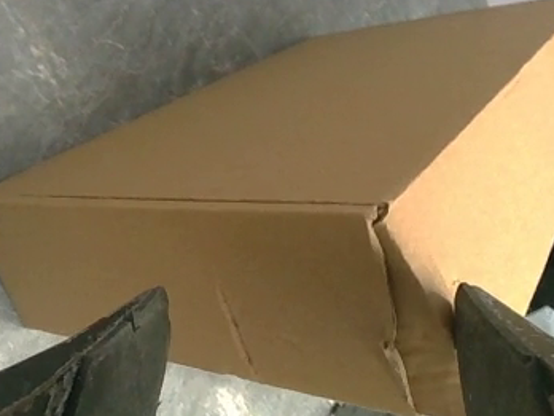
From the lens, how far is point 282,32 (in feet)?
1.335

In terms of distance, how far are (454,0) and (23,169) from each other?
0.503 m

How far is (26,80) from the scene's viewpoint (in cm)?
27.0

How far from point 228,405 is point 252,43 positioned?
216 mm

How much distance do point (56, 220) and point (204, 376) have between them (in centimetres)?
16.5

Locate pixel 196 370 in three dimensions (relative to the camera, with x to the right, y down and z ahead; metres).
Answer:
(-0.044, 0.089, 0.343)

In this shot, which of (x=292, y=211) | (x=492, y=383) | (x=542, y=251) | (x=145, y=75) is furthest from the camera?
(x=145, y=75)

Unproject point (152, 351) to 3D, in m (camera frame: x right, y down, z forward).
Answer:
(-0.026, 0.030, 0.132)

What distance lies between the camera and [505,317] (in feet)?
0.374

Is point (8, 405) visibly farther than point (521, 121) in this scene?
No

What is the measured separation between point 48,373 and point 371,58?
0.240 m

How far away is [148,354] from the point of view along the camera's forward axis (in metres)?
0.129

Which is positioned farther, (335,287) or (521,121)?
(521,121)

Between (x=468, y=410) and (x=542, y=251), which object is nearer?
(x=468, y=410)

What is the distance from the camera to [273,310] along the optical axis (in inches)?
6.69

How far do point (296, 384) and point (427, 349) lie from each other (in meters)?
0.047

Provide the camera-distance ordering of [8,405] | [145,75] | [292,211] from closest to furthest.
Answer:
[8,405] → [292,211] → [145,75]

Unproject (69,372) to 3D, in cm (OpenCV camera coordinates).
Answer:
(-3.0, 2.4, 9.3)

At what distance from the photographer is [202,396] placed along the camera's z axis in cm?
34.8

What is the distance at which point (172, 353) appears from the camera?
0.695 ft

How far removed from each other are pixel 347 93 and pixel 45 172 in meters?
0.122

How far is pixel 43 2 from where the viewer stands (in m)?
0.276

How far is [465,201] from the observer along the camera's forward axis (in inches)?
6.62
